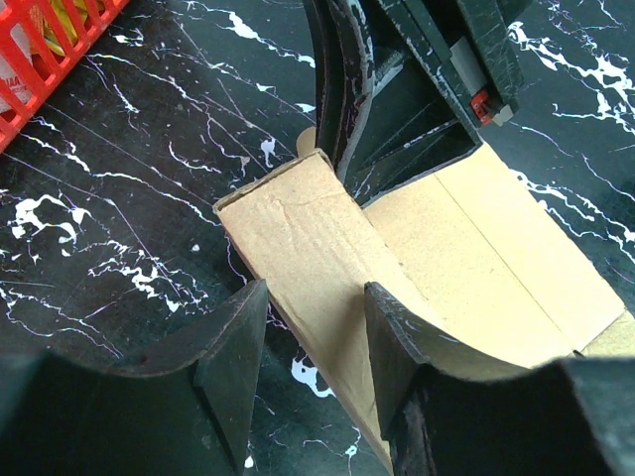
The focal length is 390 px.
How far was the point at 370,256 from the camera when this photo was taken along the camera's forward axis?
15.6 cm

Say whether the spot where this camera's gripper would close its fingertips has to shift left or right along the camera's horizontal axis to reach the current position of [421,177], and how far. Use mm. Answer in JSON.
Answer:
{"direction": "right", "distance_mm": 52}

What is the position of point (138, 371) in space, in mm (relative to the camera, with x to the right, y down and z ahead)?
(-30, 22, 64)

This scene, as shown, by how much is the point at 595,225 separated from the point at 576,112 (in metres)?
0.094

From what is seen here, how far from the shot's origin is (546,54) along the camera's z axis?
31.4 centimetres

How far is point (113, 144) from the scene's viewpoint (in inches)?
9.80

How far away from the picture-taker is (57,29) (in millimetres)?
221

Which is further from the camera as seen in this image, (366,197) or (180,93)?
(180,93)

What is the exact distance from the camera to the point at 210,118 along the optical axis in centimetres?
26.2

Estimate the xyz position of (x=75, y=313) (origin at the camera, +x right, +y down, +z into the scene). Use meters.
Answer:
(-0.139, 0.041, 0.220)

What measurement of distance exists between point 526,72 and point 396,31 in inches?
9.43

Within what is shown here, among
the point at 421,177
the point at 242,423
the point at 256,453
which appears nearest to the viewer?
the point at 242,423

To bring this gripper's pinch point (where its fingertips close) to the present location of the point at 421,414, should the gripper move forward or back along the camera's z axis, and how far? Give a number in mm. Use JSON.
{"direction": "back", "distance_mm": 77}

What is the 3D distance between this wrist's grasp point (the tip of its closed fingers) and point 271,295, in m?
0.016

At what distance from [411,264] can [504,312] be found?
6.7 centimetres

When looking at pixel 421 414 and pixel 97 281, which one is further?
pixel 97 281

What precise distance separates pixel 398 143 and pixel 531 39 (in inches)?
9.30

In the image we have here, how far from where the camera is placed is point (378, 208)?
25.5 cm

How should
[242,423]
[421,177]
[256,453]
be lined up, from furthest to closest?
[256,453] → [421,177] → [242,423]

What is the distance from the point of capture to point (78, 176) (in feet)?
0.789

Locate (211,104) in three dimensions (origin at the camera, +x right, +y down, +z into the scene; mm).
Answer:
(-74, -94, 265)

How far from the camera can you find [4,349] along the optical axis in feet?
0.691

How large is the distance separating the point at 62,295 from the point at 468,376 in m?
0.235

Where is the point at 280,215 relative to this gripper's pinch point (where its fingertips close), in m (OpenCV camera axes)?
(-0.014, -0.030, 0.006)

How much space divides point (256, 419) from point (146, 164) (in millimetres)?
172

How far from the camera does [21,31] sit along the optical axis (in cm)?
20.3

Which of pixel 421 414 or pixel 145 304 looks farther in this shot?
pixel 145 304
